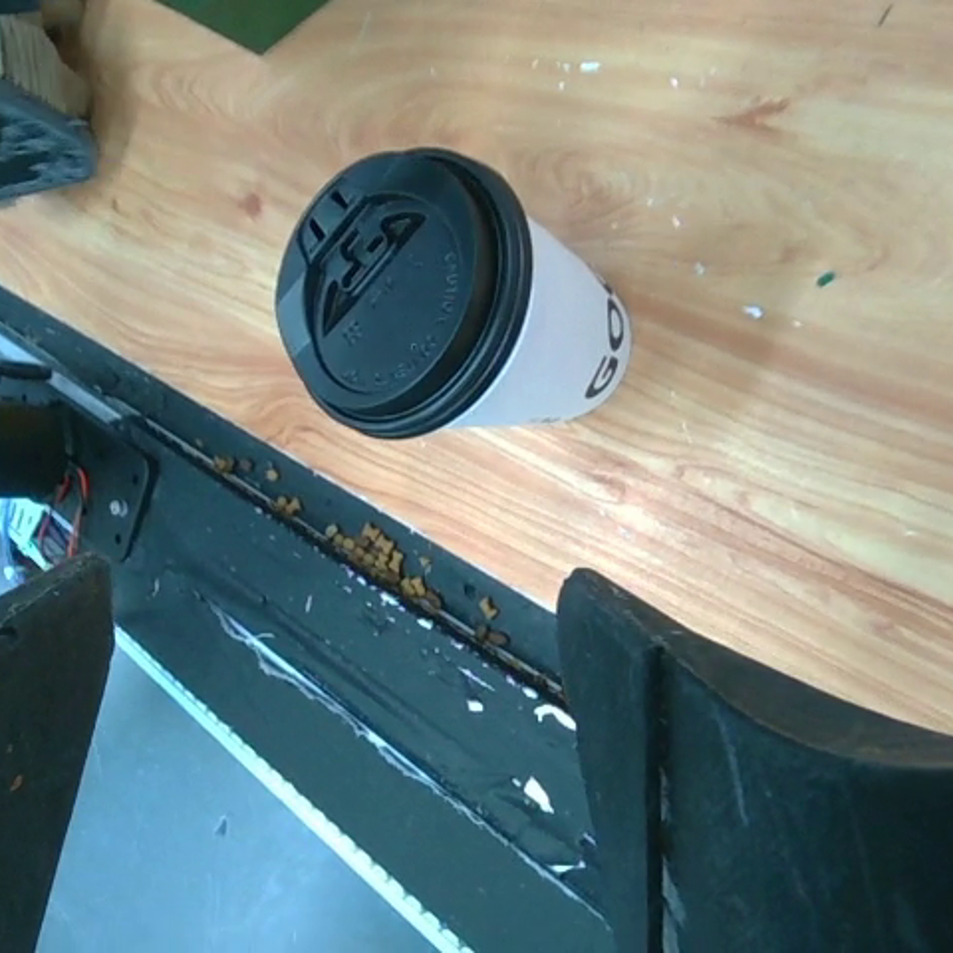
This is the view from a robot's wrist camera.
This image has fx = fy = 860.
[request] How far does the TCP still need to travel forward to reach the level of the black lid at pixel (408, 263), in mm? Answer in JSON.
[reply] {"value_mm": 126}
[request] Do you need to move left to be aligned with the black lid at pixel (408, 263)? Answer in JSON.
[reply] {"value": false}
